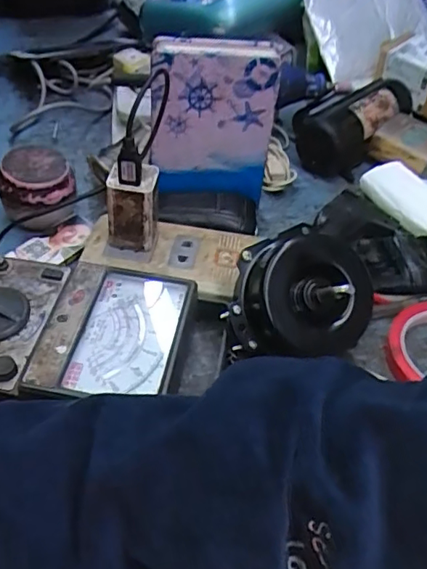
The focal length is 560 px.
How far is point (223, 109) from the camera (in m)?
0.44
